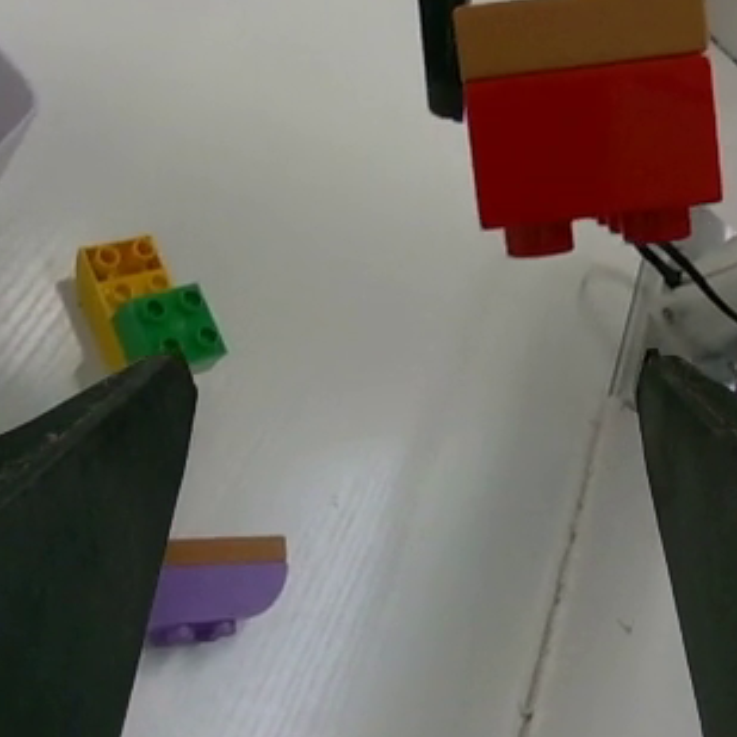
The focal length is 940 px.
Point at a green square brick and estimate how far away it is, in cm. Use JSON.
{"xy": [170, 320], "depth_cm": 35.9}
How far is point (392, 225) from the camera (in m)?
0.500
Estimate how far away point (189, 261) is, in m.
0.417
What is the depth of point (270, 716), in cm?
35.2
